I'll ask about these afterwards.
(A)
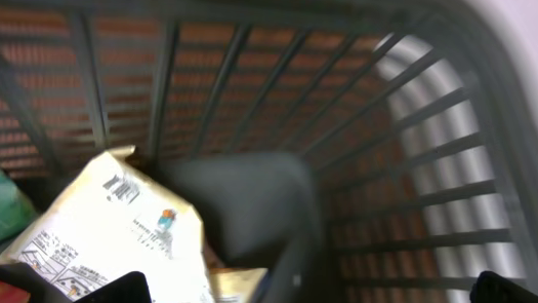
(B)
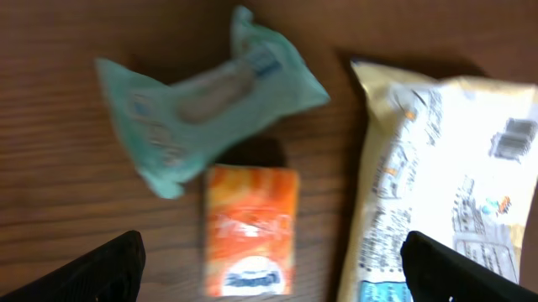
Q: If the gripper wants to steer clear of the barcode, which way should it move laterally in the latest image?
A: left
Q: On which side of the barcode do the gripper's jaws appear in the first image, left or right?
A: right
